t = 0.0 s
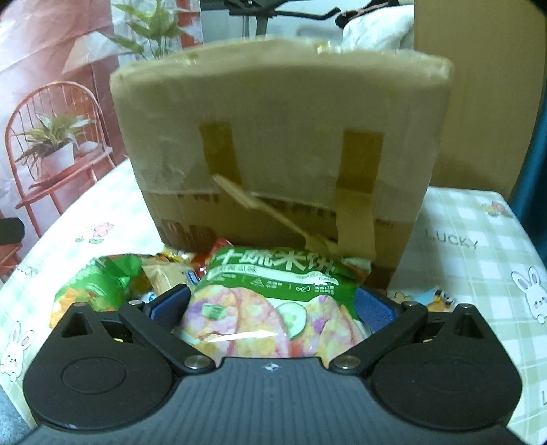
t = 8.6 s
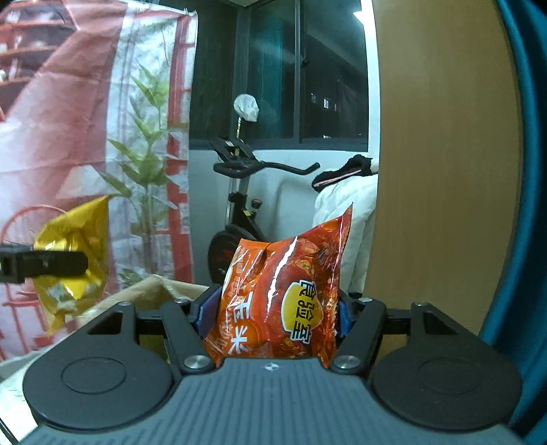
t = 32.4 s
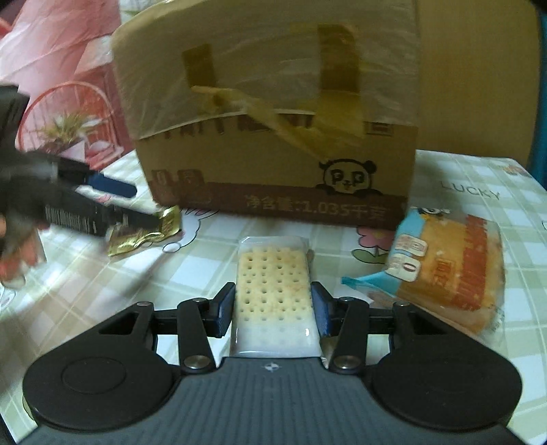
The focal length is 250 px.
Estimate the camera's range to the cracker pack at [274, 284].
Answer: 130 mm
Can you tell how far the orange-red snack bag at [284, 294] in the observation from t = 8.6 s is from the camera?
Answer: 106 mm
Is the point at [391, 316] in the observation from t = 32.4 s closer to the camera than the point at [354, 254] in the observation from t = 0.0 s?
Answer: yes
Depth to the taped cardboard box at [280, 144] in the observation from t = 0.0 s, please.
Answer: 172 mm
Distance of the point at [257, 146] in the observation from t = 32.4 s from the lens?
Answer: 197 mm
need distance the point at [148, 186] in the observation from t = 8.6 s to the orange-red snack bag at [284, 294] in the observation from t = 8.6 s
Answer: 1019 mm
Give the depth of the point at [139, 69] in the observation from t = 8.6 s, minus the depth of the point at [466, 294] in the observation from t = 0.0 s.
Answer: 593 mm
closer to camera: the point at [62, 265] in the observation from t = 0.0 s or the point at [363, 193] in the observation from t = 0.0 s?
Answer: the point at [363, 193] in the observation from t = 0.0 s
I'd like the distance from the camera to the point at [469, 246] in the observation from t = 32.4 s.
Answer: 118 mm
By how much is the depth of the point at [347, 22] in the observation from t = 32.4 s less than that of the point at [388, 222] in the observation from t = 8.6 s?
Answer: 436 mm
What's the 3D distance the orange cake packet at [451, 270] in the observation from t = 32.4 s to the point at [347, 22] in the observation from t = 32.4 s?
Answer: 158 mm
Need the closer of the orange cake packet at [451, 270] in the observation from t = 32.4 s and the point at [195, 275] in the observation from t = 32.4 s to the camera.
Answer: the orange cake packet at [451, 270] in the observation from t = 32.4 s
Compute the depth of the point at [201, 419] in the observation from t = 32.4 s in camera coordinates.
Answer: 38 mm
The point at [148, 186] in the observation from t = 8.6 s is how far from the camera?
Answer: 964 mm
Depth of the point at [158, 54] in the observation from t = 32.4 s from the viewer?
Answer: 165 mm
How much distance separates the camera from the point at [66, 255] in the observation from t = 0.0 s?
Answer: 312 mm
